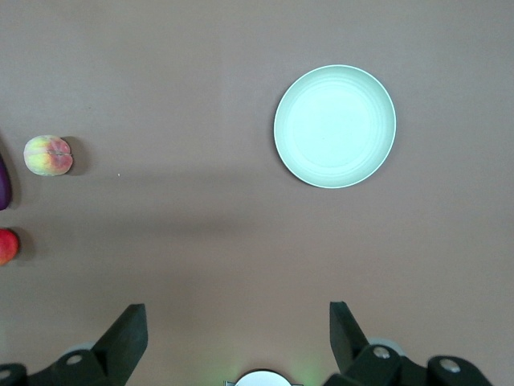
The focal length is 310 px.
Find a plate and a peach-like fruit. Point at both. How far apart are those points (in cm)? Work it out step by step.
Plate: pixel (336, 117), depth ≈ 58.7 cm
Peach-like fruit: pixel (46, 153), depth ≈ 56.1 cm
Gap in the image plane ≈ 53.7 cm
Depth gap = 58.7 - 56.1 = 2.6 cm
Distance = √(gap in the image plane² + depth gap²) = √(53.7² + 2.6²) = 53.8 cm
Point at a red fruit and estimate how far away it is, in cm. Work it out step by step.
Location: (10, 245)
Edge pixels: (9, 230), (9, 260)
Apparent size = 260 - 230 = 30 px
Real size ≈ 6.3 cm
Depth = focal length · real size / apparent size = 310 · 6.3 / 30 = 65.1 cm
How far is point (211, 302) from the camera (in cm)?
68.5
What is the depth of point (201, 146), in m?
0.614
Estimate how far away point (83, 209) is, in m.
0.652
